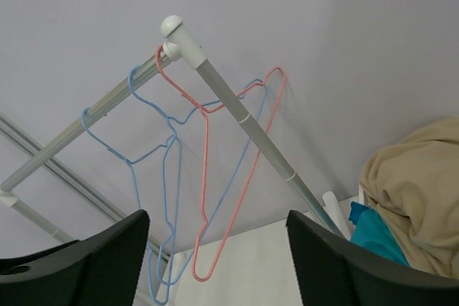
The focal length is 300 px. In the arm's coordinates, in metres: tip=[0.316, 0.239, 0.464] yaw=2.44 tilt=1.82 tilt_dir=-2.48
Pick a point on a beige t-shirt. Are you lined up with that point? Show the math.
Beige t-shirt: at (414, 196)
Spot straight below the gripper: below the image
Gap right in the image ≈ 0.127 m
Gap up in the image ≈ 0.225 m
Image right, in the arm's axes = (cos(yaw), sin(yaw)) = (cos(2.44), sin(2.44)) = (-0.764, 0.645)
Image up, in the arm's axes = (-sin(yaw), cos(yaw)) = (-0.645, -0.764)
Move = gap right · image right + gap up · image up = 0.127 · (-0.764, 0.645) + 0.225 · (-0.645, -0.764) = (-0.242, -0.090) m
Goal = tip + move = (0.316, 0.239) + (-0.242, -0.090) = (0.074, 0.149) m
Distance to move = √((-0.242)² + (-0.090)²) = 0.258 m
Lined up (within 0.02 m)? 0.258 ≥ 0.02, so no
